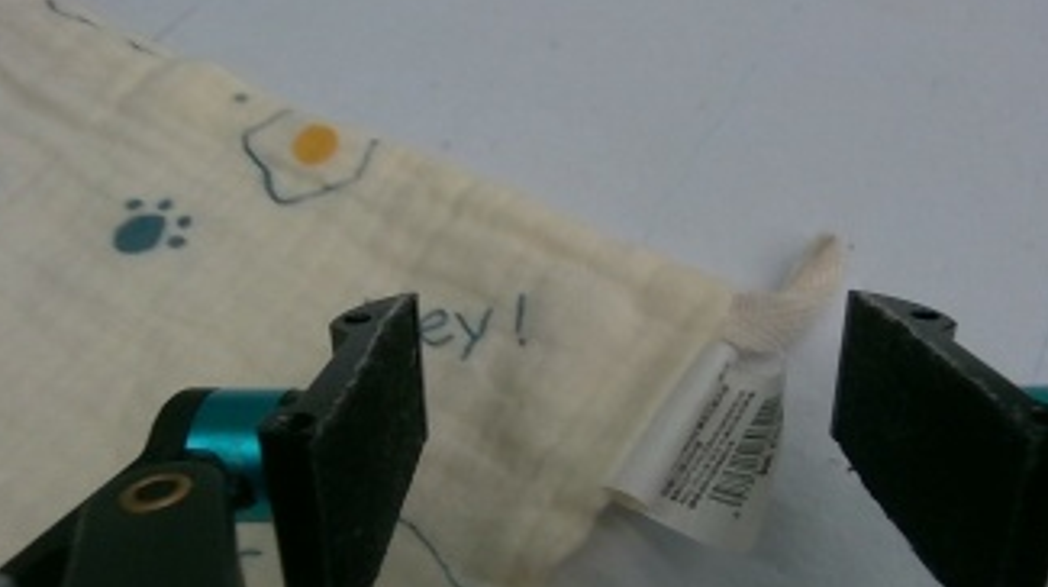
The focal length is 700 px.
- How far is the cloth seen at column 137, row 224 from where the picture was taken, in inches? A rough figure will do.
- 6 in
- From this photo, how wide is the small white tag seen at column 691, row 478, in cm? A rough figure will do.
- 2 cm
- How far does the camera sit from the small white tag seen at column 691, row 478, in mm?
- 109 mm
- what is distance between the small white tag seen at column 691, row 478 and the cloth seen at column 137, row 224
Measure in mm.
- 122 mm
